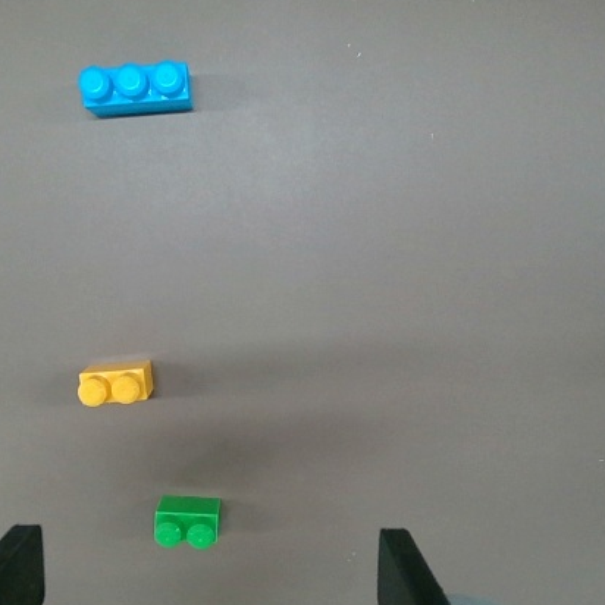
the blue three-stud brick at (x=134, y=84) separation from fingertips - 43.9 cm
the green two-stud brick at (x=187, y=522) L-R distance from jaws - 5.3 cm left
gap fingertips the yellow block at (x=118, y=383) - 38.7 cm
